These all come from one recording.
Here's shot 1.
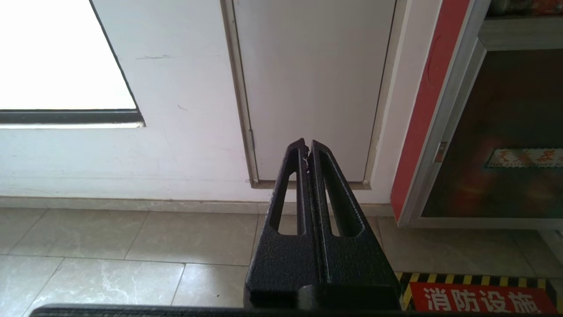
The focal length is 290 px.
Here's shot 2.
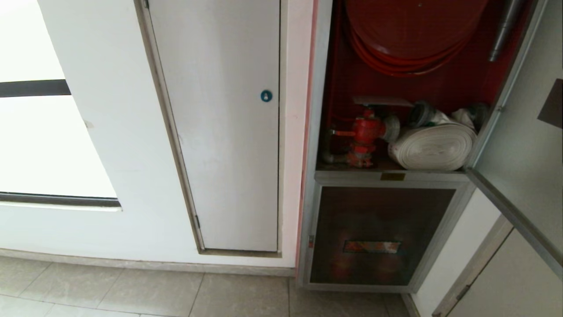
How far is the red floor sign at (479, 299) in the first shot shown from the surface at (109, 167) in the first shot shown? My estimate is 1.676 m.
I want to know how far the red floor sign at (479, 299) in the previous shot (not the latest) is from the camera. 1.109 m or so.
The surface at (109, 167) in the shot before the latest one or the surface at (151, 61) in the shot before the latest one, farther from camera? Farther: the surface at (109, 167) in the shot before the latest one
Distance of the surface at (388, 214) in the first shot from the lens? Its depth is about 1.401 m.
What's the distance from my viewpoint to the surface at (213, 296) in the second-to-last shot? It's about 1.181 m away.
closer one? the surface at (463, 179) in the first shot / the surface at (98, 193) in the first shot Going with the surface at (463, 179) in the first shot.
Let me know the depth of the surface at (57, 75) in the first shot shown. Its depth is about 1.158 m.
